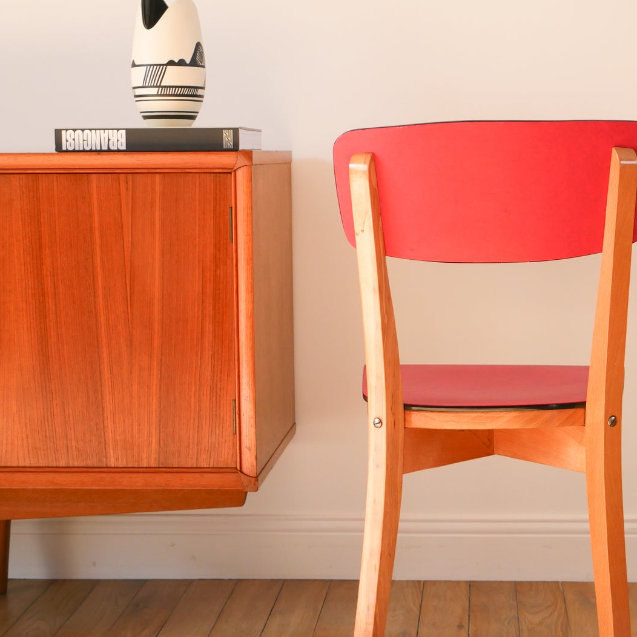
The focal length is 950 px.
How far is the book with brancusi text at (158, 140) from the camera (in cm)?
160.1
